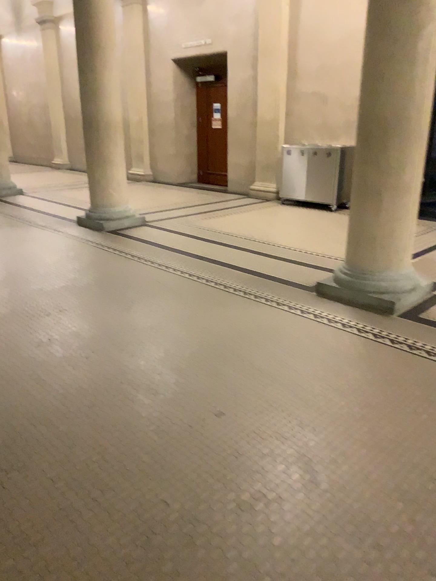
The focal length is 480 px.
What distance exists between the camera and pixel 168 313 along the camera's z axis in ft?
12.6

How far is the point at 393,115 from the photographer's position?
3.54 meters

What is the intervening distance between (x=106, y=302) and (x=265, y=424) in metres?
2.09

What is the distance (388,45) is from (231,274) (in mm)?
2370

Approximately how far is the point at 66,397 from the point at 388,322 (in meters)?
2.40

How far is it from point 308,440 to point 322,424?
16 centimetres

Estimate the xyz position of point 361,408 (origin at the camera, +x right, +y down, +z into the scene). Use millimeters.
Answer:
(766, 662, 2562)

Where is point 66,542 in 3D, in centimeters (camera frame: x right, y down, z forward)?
(-55, 94, 175)

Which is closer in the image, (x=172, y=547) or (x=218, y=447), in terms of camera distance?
(x=172, y=547)

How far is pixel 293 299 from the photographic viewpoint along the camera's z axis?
4180mm

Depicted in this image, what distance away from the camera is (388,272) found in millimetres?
3902

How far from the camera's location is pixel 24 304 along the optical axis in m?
4.03

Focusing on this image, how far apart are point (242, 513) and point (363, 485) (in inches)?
21.0

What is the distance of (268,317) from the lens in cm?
378

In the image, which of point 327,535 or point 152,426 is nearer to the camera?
point 327,535

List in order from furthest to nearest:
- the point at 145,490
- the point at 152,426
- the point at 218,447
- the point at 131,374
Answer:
the point at 131,374 > the point at 152,426 > the point at 218,447 > the point at 145,490

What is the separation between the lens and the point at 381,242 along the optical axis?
12.6 feet

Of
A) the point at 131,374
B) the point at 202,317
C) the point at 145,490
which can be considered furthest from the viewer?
the point at 202,317

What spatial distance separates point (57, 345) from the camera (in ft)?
10.9

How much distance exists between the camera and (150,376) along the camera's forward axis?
9.49 ft

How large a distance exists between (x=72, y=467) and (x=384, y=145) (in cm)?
304

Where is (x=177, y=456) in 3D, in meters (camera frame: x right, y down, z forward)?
(-0.18, 0.79, 2.20)
